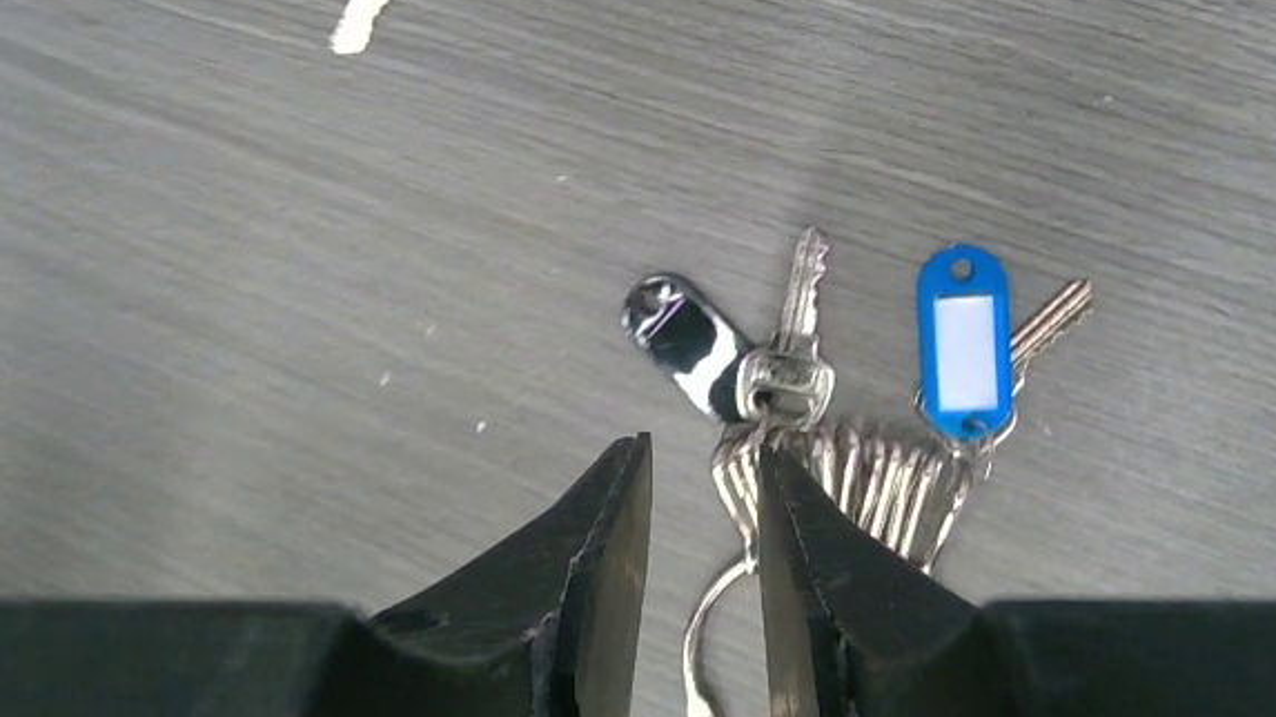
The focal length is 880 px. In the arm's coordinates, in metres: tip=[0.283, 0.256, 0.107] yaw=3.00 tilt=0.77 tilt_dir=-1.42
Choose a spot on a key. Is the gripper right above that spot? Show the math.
Key: at (784, 377)
Where the gripper would land: (795, 380)
Error right in the image ≈ -0.003 m
Error up in the image ≈ 0.001 m
Image right, in the arm's axes = (cos(yaw), sin(yaw)) = (cos(3.00), sin(3.00)) = (-0.990, 0.141)
Image up, in the arm's axes = (-sin(yaw), cos(yaw)) = (-0.141, -0.990)
Move = error right × image right + error up × image up = -0.003 × (-0.990, 0.141) + 0.001 × (-0.141, -0.990) = (0.003, -0.001) m
Target = tip + move = (0.283, 0.256) + (0.003, -0.001) = (0.286, 0.255) m
Distance to move = √(0.003² + (-0.001)²) = 0.003 m
Lined up (within 0.02 m)? 0.003 < 0.02, so yes
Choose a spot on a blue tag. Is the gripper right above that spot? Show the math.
Blue tag: at (963, 292)
Where the gripper would land: (795, 380)
Error right in the image ≈ 0.043 m
Error up in the image ≈ 0.025 m
Image right, in the arm's axes = (cos(yaw), sin(yaw)) = (cos(3.00), sin(3.00)) = (-0.990, 0.141)
Image up, in the arm's axes = (-sin(yaw), cos(yaw)) = (-0.141, -0.990)
Move = error right × image right + error up × image up = 0.043 × (-0.990, 0.141) + 0.025 × (-0.141, -0.990) = (-0.046, -0.019) m
Target = tip + move = (0.283, 0.256) + (-0.046, -0.019) = (0.237, 0.237) m
Distance to move = √((-0.046)² + (-0.019)²) = 0.050 m
Lined up (within 0.02 m)? 0.050 ≥ 0.02, so no
